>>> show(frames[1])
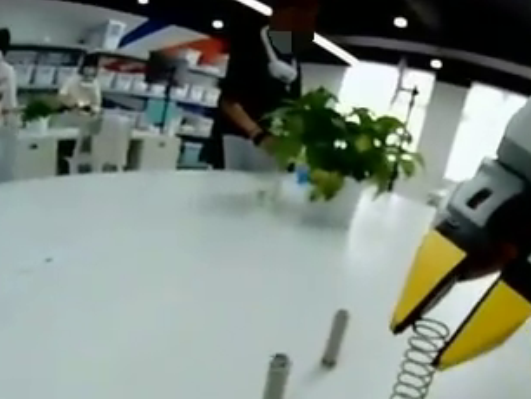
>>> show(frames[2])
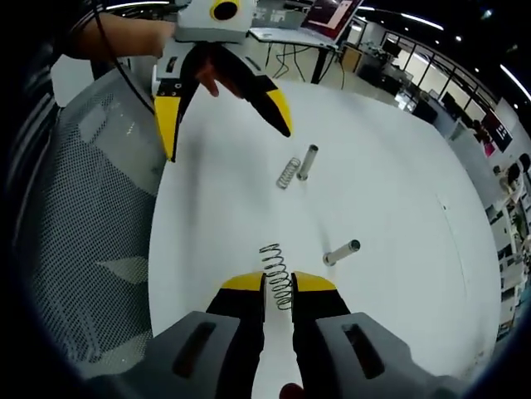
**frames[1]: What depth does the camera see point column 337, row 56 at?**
18.2 feet.

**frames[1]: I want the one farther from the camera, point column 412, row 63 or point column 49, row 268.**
Point column 412, row 63.

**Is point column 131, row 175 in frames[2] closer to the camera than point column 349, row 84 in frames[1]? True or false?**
True.

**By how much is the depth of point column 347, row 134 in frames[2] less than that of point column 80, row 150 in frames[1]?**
7.3 feet.

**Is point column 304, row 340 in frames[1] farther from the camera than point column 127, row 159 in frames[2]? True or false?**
True.

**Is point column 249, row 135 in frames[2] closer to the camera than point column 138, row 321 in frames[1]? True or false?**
True.

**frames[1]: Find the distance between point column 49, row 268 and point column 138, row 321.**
0.6 feet.

